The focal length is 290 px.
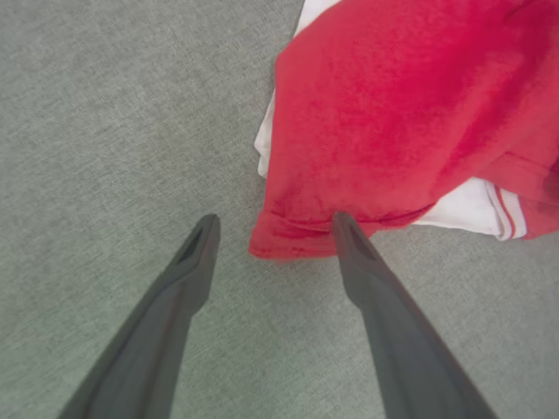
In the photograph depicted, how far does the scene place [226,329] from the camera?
129mm

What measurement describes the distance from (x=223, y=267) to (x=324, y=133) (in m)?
0.073

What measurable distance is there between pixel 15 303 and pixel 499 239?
0.754 feet

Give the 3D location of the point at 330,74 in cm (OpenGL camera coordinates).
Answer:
(2.1, 5.5, -11.4)

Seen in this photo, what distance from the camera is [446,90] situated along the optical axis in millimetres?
113

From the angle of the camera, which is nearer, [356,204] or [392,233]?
[356,204]

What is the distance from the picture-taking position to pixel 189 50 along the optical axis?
13.2 cm

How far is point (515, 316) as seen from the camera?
0.149m

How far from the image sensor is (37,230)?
12.3 cm

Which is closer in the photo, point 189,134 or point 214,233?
point 214,233

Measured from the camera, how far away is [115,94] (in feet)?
0.422

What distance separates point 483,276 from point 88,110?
209 millimetres

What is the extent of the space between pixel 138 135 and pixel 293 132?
7.0 cm

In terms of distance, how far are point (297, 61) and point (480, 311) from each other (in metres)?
0.155

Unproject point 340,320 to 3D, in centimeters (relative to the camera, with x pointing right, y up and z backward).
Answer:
(2.9, -5.3, -13.5)

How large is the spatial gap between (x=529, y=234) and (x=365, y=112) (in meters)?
0.113

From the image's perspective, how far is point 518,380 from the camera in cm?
15.2

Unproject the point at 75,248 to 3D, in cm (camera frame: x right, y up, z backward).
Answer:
(-8.7, -1.7, -12.4)

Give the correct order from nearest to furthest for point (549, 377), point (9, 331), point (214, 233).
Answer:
point (214, 233) → point (9, 331) → point (549, 377)

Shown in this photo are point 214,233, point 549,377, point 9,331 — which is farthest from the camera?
point 549,377

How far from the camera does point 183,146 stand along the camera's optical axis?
5.10 inches

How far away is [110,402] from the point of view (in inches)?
2.02
